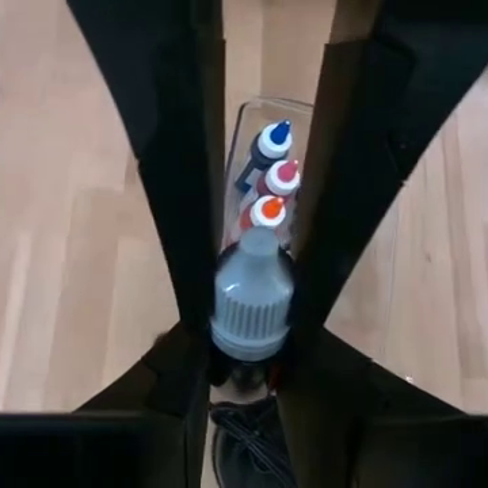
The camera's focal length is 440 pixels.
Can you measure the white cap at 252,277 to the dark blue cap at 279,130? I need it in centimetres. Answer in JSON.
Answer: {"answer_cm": 32.8}
